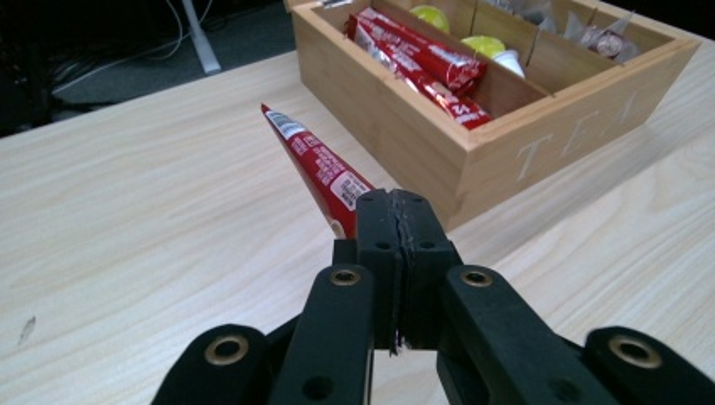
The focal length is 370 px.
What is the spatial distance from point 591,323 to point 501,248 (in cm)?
6.4

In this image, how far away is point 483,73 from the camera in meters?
0.26

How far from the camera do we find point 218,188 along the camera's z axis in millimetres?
286

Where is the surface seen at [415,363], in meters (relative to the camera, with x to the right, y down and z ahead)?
(0.031, 0.086, 0.196)

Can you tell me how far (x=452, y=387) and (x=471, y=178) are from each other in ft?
0.53

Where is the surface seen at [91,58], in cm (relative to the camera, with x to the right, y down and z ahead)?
(-131.2, -71.3, 179.1)

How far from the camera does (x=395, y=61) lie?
264 millimetres

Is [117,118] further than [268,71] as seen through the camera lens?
No

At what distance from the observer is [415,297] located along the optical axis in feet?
0.27

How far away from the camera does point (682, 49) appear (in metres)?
0.26

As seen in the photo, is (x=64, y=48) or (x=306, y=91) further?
(x=64, y=48)

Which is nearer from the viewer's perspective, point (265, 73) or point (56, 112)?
point (265, 73)

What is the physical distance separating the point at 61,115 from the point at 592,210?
1871 millimetres

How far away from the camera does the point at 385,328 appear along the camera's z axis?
0.09 meters

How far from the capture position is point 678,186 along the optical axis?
27.3 centimetres

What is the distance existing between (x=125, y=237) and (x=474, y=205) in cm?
24.4

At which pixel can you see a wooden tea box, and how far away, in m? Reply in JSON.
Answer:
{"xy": [540, 144], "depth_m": 0.236}

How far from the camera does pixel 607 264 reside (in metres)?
0.23
